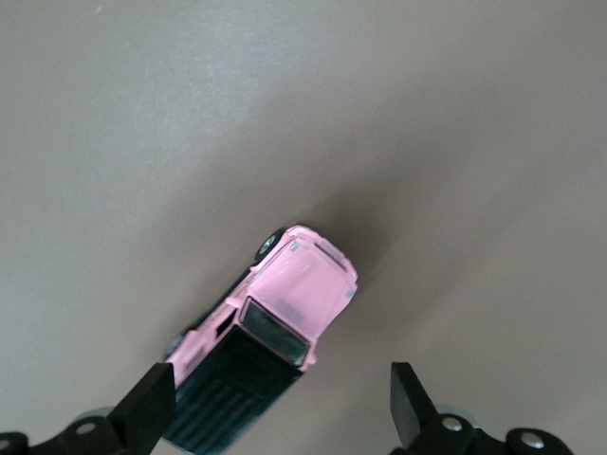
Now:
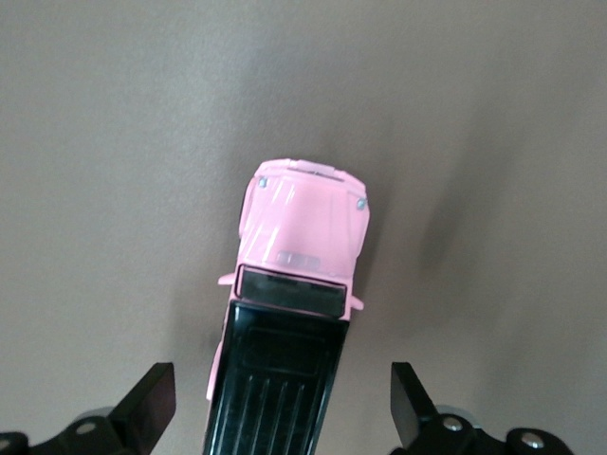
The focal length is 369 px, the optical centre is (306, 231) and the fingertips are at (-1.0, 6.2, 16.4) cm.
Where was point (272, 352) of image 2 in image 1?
[243, 372]
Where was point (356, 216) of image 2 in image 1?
[342, 300]
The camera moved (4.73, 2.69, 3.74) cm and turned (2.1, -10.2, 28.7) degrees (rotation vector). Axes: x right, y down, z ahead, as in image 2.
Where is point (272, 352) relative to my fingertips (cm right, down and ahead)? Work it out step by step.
In image 1: (243, 372)
Lens distortion: small
Corrected for the turn = (243, 372) rotated by (-2.1, 10.2, -28.7) degrees = (386, 385)
Disparity in x = 386 − 272 = 114 px
Pixels from centre = 386 − 306 = 80 px
Depth = (focal length × move right − pixels from centre × move ahead) / disparity = (369 × 4.73 − 80 × 3.74) / 114 = (1745.37 − 299.2) / 114 = 1446.17 / 114 = 12.7 cm
Right of the camera = (x − centre x) × depth / focal length = (272 − 306) × 12.7 / 369 = -1.2 cm
Down from the camera = (y − centre y) × depth / focal length = (352 − 231) × 12.7 / 369 = 4.2 cm
From the fingertips = (right, down, depth) − fingertips = (-1.2, 4.2, 12.7) − (-1.0, 6.2, 16.4) = (-0.2, -2.0, -3.7) cm
Between the fingers? no
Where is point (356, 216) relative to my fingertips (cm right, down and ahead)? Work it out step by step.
In image 1: (342, 300)
Lens distortion: small
Corrected for the turn = (342, 300) rotated by (-2.1, 10.2, -28.7) degrees = (442, 273)
Disparity in x = 442 − 356 = 86 px
Pixels from centre = 442 − 306 = 136 px
Depth = (focal length × move right − pixels from centre × move ahead) / disparity = (369 × 4.73 − 136 × 3.74) / 86 = (1745.37 − 508.64) / 86 = 1236.73 / 86 = 14.4 cm
Right of the camera = (x − centre x) × depth / focal length = (356 − 306) × 14.4 / 369 = 2.0 cm
Down from the camera = (y − centre y) × depth / focal length = (216 − 231) × 14.4 / 369 = -0.6 cm
From the fingertips = (right, down, depth) − fingertips = (2.0, -0.6, 14.4) − (-1.0, 6.2, 16.4) = (3.0, -6.8, -2.0) cm
Between the fingers? no
